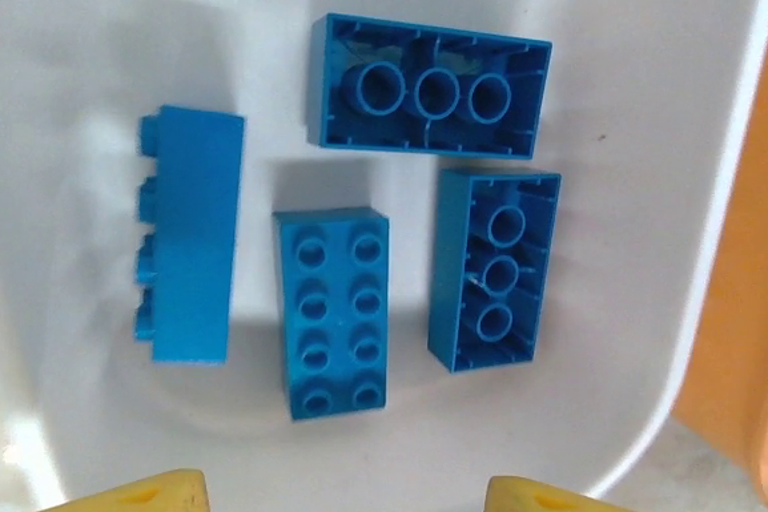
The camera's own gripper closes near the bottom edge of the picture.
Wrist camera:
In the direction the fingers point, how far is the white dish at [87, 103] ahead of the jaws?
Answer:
7.9 centimeters more.
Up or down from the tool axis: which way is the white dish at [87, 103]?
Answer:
Shift up.
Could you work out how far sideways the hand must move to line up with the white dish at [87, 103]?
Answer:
Around 7.0 centimeters left.
